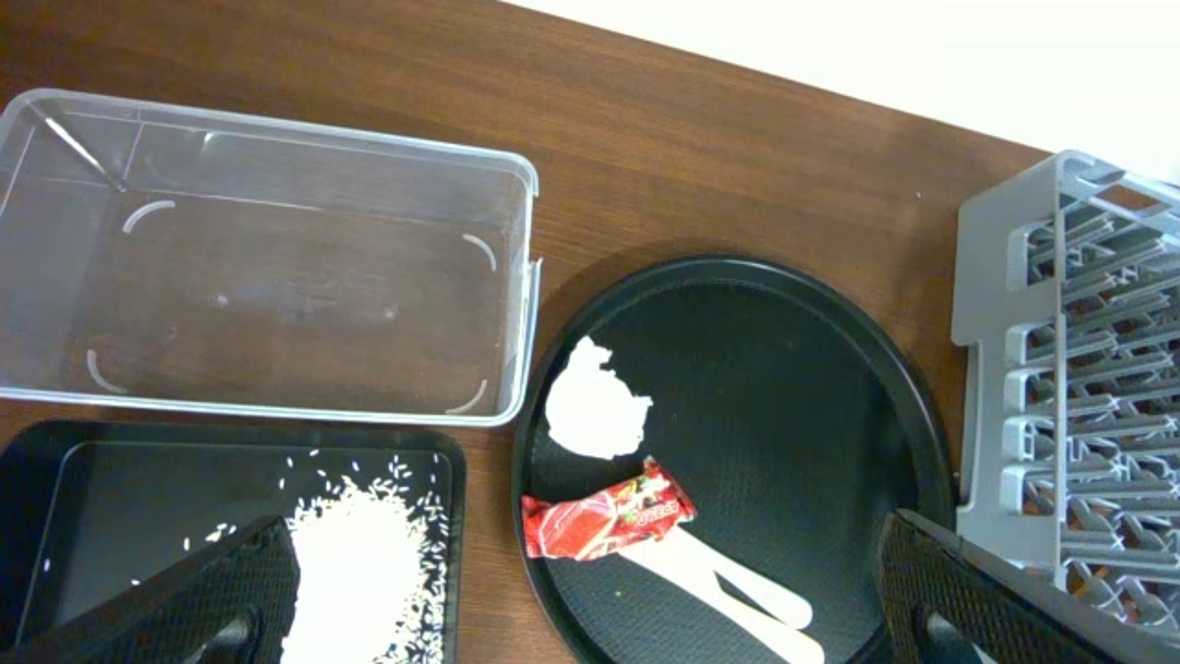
Q: What's the depth of the rice in this frame? (Unit: inches) Just the number.
A: 15.9
Q: Give your best guess for how wide the tissue is. (Unit: inches) Just the number.
A: 3.3
Q: Which one's further back, the round black tray at (793, 371) or the shallow black tray at (111, 498)?
A: round black tray
